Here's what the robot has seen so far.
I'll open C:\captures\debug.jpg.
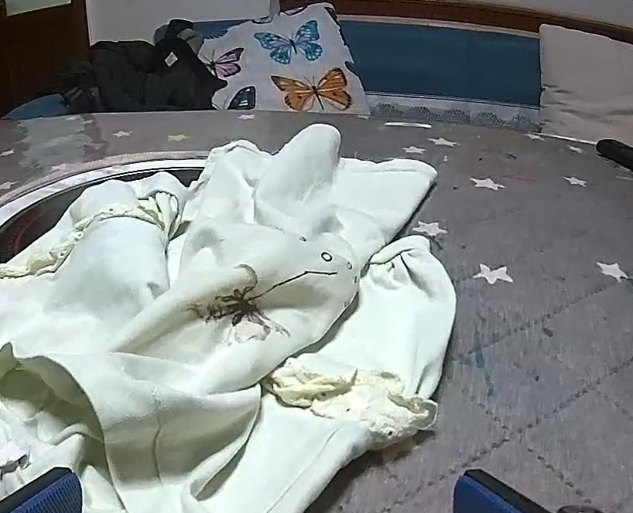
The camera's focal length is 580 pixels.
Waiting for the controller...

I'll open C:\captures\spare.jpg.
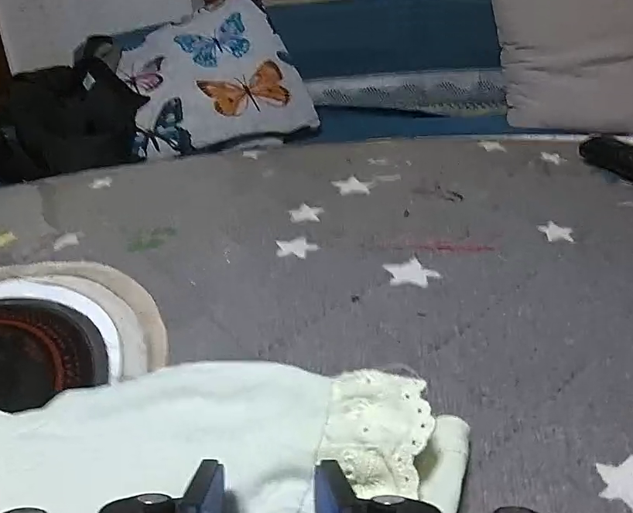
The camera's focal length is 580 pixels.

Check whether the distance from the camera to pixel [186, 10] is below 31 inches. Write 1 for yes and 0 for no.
0

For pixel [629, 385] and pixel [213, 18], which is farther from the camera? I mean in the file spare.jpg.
Pixel [213, 18] is farther.

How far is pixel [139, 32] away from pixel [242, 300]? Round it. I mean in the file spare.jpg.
The distance is about 68 inches.

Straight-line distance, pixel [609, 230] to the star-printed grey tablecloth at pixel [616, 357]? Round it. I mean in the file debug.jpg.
7 inches

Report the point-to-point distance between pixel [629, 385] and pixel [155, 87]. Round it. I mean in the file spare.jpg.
About 59 inches apart.

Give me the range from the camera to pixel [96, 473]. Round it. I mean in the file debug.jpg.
Somewhere near 7 inches.

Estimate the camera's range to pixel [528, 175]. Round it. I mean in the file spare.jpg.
Roughly 16 inches.

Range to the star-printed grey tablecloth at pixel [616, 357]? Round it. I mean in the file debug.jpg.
The camera is 10 inches from the star-printed grey tablecloth at pixel [616, 357].

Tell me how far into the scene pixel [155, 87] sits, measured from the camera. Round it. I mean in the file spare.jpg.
Around 59 inches.

